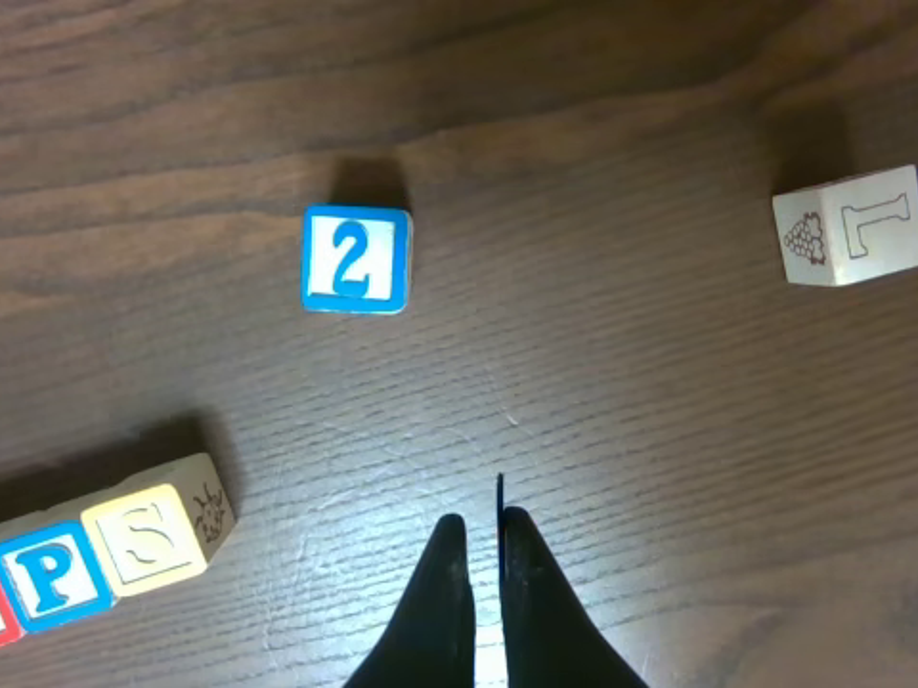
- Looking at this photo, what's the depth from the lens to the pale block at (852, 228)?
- 0.182 meters
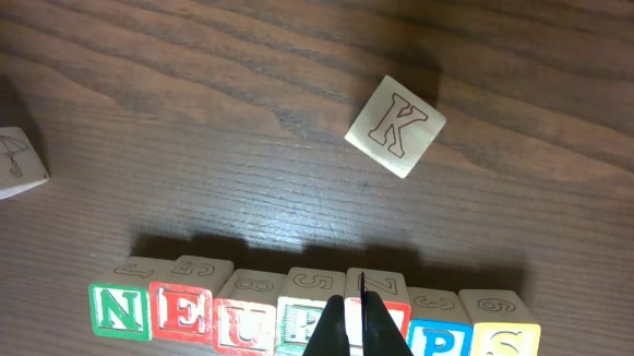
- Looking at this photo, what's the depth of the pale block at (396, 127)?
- 0.140 meters
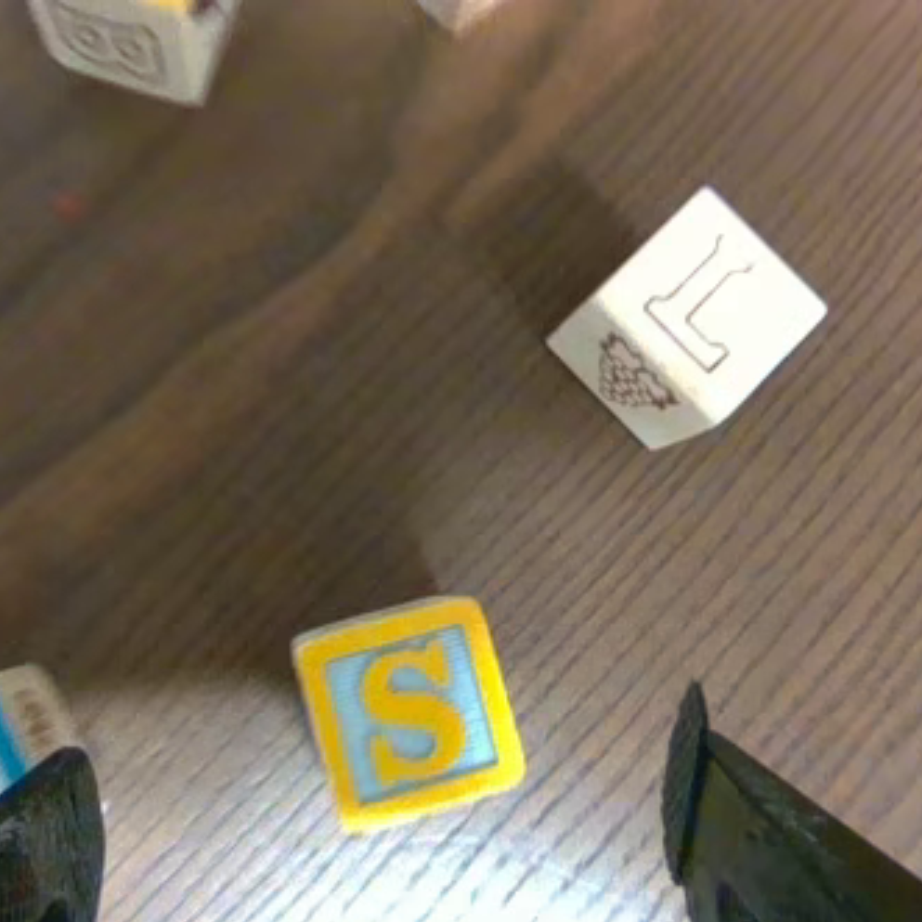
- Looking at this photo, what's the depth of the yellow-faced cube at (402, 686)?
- 0.138 meters
